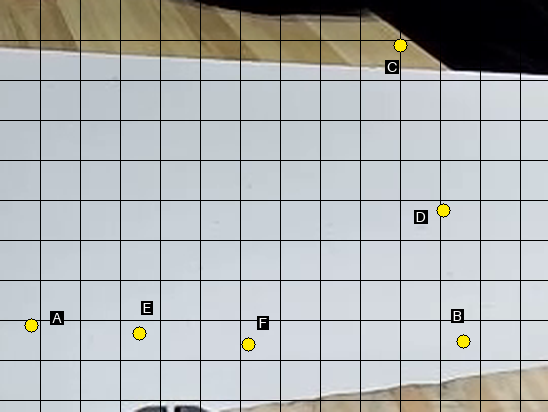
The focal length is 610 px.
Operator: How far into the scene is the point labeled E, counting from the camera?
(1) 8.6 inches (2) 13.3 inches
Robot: (1) 8.6 inches
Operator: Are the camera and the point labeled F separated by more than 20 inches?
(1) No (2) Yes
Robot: (1) No
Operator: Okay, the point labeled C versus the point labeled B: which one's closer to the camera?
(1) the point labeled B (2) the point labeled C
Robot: (1) the point labeled B
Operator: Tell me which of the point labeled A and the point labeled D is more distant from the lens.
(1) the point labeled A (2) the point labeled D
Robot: (2) the point labeled D
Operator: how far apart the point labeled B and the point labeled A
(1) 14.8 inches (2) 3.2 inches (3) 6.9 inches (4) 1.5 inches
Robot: (3) 6.9 inches
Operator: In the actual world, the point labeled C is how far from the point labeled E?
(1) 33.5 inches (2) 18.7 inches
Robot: (2) 18.7 inches
